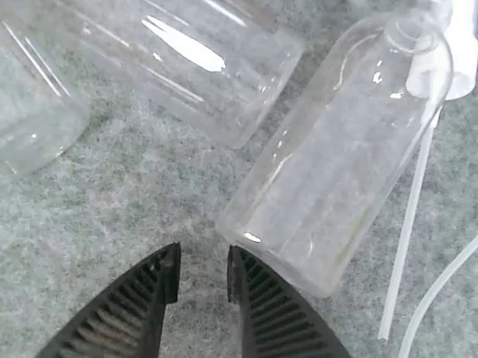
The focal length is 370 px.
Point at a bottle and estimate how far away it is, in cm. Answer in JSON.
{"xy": [308, 201], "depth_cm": 14.1}
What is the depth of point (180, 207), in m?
0.136
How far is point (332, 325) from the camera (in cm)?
14.0
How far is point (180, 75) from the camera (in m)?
0.140
